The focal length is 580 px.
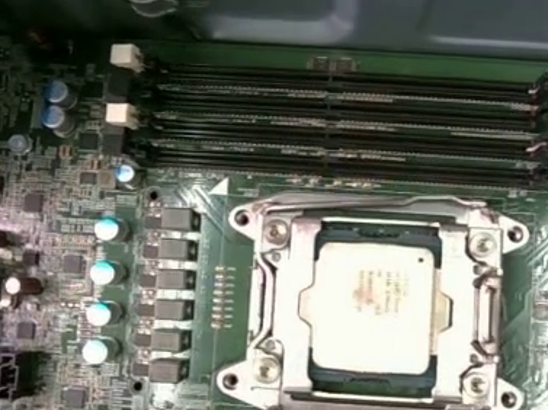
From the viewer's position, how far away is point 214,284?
0.200m

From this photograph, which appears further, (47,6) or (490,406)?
(47,6)

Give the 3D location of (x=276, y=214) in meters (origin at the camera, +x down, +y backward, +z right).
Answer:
(0.004, -0.200, 0.001)

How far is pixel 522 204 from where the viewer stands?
194mm

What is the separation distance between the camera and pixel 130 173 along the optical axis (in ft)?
0.659

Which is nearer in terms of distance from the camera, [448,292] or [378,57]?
[448,292]

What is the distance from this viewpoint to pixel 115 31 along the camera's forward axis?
8.49 inches

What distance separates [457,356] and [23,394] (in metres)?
0.145

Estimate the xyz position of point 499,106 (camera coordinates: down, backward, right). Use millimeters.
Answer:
(-34, -197, 78)

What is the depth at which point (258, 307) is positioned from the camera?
0.194 m

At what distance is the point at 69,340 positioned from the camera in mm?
202

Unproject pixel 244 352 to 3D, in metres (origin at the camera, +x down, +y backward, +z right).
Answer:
(0.051, -0.195, -0.010)

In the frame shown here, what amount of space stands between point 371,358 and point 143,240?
0.088 meters

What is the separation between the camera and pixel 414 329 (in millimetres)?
184

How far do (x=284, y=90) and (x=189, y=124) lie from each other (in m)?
0.035

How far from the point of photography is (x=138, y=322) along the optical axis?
0.658 feet

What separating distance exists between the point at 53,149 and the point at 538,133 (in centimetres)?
17.1

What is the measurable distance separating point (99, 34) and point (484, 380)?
0.181 metres

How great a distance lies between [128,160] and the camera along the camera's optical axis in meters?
0.207

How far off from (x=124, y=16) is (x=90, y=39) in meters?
0.020
